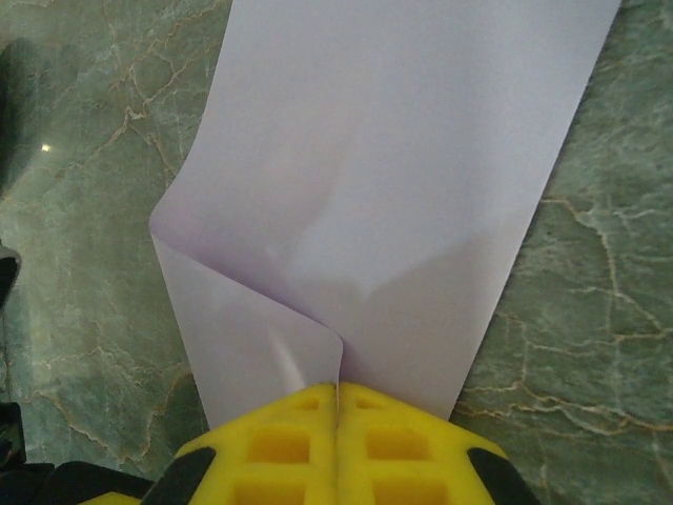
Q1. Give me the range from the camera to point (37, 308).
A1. 195 millimetres

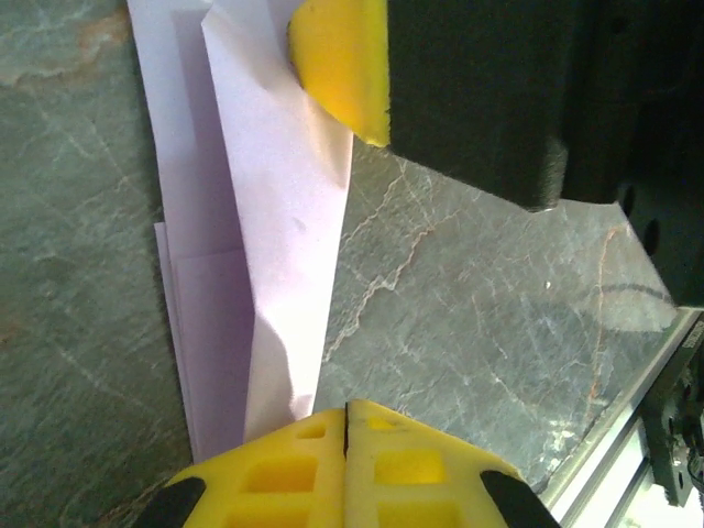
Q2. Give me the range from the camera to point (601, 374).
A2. 213 millimetres

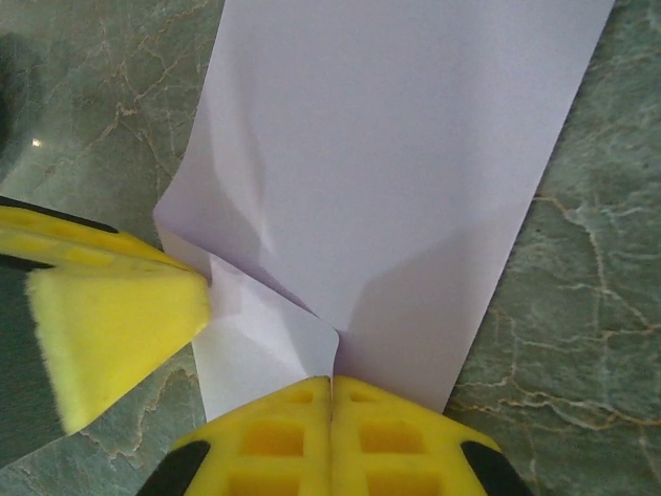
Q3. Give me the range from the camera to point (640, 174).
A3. 63 millimetres

